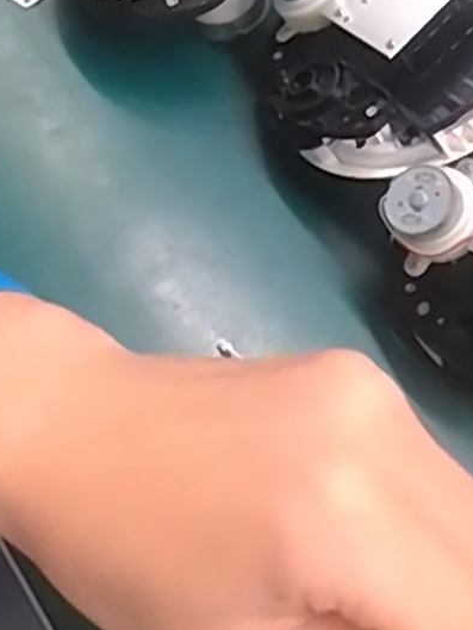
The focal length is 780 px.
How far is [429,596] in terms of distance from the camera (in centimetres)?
12.8

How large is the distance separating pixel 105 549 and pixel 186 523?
18 millimetres

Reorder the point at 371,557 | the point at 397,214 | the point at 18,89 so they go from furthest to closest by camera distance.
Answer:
the point at 18,89 → the point at 397,214 → the point at 371,557

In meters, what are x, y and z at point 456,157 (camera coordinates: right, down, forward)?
(0.078, -0.056, 0.276)

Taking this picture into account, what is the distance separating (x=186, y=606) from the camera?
135mm

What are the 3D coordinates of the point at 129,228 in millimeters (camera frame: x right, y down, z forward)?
(-46, -37, 329)

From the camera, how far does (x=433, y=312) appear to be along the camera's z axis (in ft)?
0.936

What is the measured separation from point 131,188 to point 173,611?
8.74 inches

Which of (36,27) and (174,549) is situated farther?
(36,27)

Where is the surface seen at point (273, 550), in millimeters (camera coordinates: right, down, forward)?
(6, 37, 125)

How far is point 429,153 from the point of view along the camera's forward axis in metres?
0.281

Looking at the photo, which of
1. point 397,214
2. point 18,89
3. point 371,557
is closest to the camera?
point 371,557

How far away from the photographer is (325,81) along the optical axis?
0.975 ft

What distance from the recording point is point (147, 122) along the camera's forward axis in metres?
0.333

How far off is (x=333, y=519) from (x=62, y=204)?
0.764 feet

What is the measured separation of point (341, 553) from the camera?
0.406ft

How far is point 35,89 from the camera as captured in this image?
336 millimetres

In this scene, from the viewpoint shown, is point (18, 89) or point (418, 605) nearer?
point (418, 605)

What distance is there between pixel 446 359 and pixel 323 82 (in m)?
0.114

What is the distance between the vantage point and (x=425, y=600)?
0.419ft

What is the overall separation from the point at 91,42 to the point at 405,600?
0.291 metres
